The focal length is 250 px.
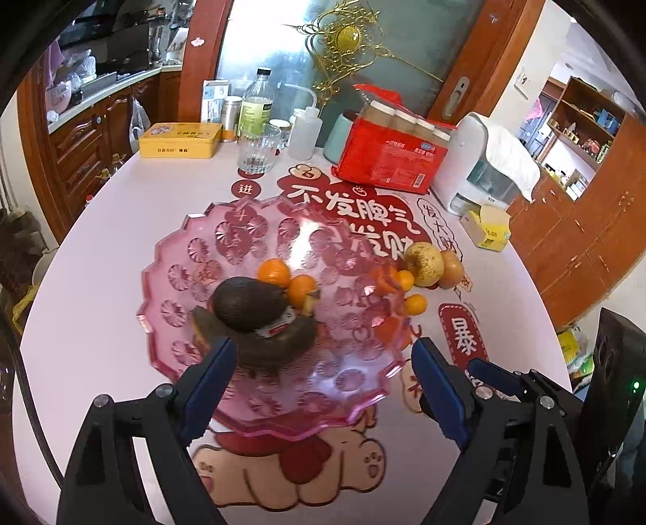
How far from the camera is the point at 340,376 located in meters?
0.232

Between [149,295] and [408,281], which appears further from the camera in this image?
[408,281]

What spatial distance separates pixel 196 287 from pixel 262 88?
1.532ft

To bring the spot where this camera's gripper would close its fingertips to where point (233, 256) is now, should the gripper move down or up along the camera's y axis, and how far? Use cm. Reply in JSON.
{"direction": "up", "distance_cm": 5.8}

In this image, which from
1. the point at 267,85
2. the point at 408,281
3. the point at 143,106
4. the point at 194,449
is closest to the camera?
the point at 194,449

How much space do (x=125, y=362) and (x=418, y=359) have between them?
0.282 meters

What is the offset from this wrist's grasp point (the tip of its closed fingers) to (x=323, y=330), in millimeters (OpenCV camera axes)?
(3, 33, 168)

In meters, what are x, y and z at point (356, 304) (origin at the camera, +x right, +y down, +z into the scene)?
(0.042, 0.037, 0.301)

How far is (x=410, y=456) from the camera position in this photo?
22.5 centimetres

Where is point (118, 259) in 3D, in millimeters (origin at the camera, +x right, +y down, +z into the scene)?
(-287, -21, 263)

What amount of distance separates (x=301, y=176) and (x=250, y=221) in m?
0.248

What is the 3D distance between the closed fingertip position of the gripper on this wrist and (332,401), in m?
0.106

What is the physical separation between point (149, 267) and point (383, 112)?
0.489 m

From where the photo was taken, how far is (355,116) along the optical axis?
1.694ft

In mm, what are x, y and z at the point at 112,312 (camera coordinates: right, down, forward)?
(-256, 47, 221)

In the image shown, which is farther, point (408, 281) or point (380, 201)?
point (380, 201)

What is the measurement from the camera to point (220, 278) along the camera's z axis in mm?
285

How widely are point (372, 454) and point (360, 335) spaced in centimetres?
14.2

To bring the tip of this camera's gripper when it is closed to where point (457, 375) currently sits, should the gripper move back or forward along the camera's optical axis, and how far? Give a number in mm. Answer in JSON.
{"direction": "back", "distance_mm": 50}

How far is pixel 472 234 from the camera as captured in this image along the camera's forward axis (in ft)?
1.910

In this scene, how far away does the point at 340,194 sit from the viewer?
50.5cm

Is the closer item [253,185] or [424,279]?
[424,279]

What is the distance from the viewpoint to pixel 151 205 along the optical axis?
1.107 feet

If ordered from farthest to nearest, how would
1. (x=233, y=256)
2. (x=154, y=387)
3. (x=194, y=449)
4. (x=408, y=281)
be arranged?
1. (x=408, y=281)
2. (x=233, y=256)
3. (x=154, y=387)
4. (x=194, y=449)

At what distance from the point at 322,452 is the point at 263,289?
184 millimetres

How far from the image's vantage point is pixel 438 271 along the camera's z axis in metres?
0.360

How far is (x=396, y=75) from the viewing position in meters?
0.492
